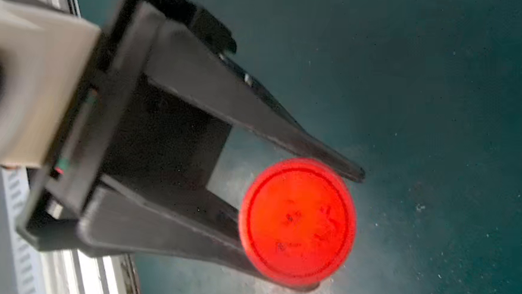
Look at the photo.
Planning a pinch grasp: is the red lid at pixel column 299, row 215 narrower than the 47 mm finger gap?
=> yes
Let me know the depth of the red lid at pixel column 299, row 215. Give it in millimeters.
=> That's 112 mm.
